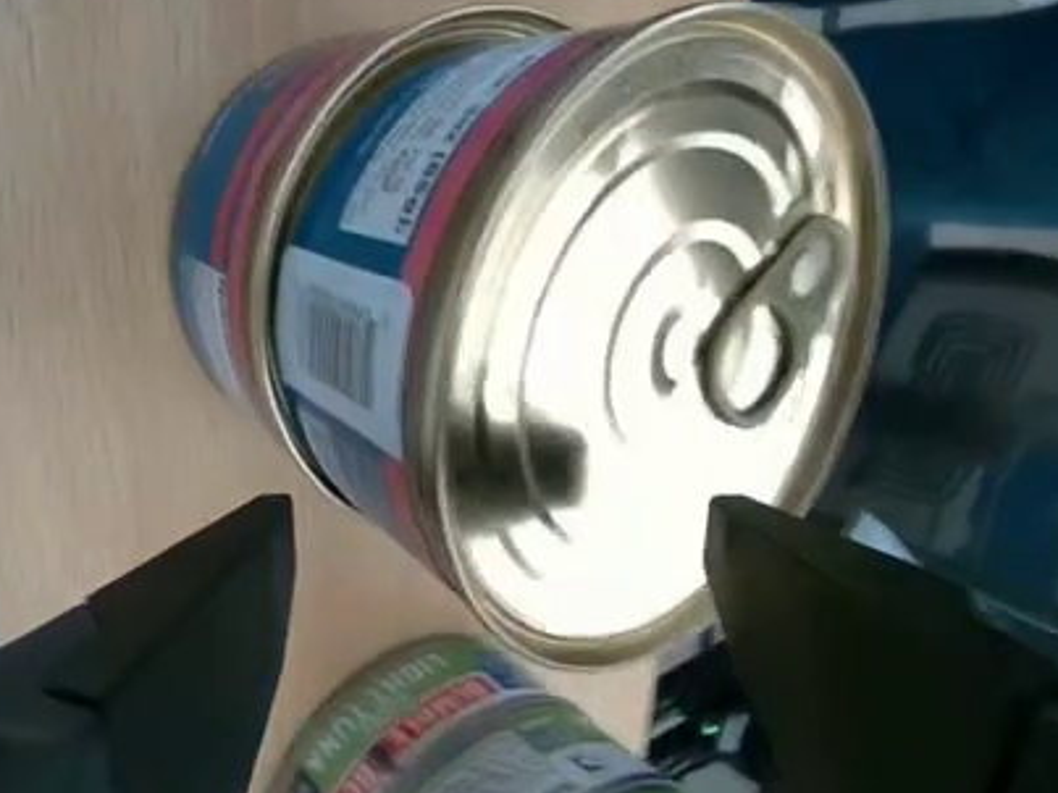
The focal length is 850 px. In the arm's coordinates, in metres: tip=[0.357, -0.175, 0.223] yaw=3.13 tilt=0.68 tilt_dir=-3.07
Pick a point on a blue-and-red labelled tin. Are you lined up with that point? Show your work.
Blue-and-red labelled tin: pixel (416, 143)
Where the gripper would land if lowered vertically: (244, 413)
Gap right in the picture ≈ -0.004 m
Gap up in the picture ≈ 0.050 m
Picture right, in the arm's axes = (cos(yaw), sin(yaw)) = (cos(3.13), sin(3.13)) = (-1.000, 0.012)
Picture up, in the arm's axes = (-sin(yaw), cos(yaw)) = (-0.012, -1.000)
Move = gap right × picture right + gap up × picture up = -0.004 × (-1.000, 0.012) + 0.050 × (-0.012, -1.000) = (0.003, -0.050) m
New position = tip + move = (0.357, -0.175) + (0.003, -0.050) = (0.360, -0.225) m
Distance to move = √(0.003² + (-0.050)²) = 0.050 m
Lined up (within 0.02 m)? 0.050 ≥ 0.02, so no
